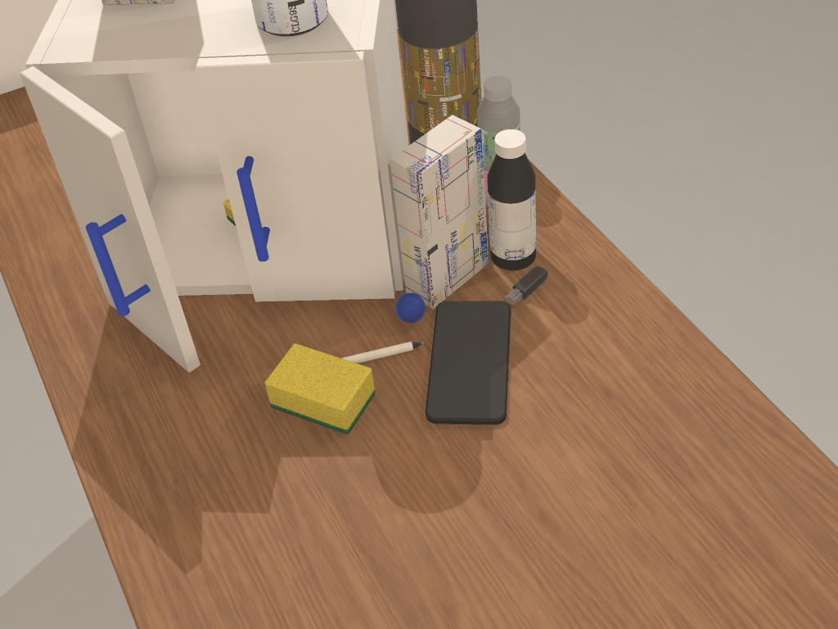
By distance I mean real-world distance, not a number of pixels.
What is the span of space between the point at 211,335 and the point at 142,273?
12.9 cm

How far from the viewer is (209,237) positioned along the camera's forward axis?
125.6cm

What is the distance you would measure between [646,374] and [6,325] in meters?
1.787

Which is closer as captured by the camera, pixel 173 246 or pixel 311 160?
pixel 311 160

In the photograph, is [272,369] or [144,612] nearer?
[144,612]

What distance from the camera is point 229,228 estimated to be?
1.264 meters

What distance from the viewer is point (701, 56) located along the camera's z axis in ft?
9.796

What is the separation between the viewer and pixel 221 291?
1206 mm

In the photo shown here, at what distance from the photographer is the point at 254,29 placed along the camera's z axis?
1023 millimetres

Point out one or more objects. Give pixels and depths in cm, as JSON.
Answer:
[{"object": "phone", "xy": [469, 363], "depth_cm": 110.3}, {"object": "plug", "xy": [526, 285], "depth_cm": 116.5}]

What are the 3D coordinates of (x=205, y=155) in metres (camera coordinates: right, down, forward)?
(-0.246, -0.183, 1.313)

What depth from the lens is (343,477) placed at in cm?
102.9

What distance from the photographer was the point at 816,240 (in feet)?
8.093

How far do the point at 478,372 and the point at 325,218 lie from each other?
0.689ft

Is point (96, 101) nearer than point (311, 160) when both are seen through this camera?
No

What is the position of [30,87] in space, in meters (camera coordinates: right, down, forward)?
(-0.342, -0.200, 1.005)

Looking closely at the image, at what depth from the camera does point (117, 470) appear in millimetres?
1056

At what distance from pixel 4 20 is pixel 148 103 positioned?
32.9 cm
